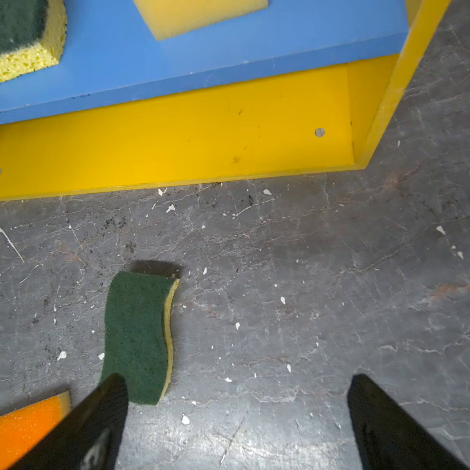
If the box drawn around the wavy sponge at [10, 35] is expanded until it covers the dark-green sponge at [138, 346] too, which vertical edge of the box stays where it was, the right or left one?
left

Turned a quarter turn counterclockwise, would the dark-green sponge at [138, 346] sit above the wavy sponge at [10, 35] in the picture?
yes

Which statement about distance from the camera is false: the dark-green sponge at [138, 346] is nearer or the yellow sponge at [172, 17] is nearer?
the dark-green sponge is nearer

